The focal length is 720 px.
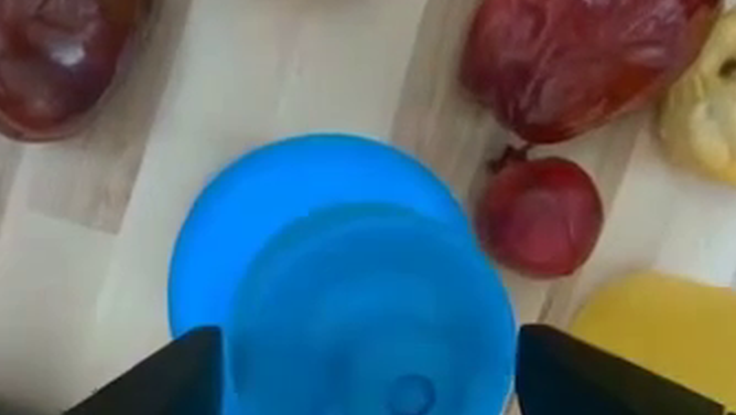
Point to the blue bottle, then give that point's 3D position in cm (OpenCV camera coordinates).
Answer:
(344, 341), at (-0.3, 1.9, 10.1)

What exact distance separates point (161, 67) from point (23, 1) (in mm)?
76

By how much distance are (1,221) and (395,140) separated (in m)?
0.158

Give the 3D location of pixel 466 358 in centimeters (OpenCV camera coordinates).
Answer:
(1.4, 2.3, 10.7)

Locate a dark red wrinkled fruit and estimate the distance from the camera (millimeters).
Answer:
[25,7], 200 millimeters

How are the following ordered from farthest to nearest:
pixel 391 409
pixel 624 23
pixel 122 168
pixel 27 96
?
pixel 122 168, pixel 624 23, pixel 27 96, pixel 391 409

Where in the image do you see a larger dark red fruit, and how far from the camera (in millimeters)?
(589,9), 242 millimeters

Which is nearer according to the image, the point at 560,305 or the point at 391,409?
the point at 391,409

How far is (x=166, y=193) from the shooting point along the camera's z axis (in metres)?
0.276

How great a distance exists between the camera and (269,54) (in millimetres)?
281

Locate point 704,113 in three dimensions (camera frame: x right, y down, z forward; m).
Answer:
(0.129, -0.036, 0.288)

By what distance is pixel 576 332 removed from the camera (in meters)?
0.307

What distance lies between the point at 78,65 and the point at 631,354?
216 millimetres

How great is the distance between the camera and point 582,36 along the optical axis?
0.244 meters

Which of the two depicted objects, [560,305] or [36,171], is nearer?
[36,171]

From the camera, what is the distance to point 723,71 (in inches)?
11.02

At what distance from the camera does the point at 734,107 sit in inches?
10.92

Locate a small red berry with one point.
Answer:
(540,213)

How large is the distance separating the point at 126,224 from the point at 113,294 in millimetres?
29

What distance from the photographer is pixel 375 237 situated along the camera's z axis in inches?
4.15

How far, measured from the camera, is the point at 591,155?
31.4 centimetres
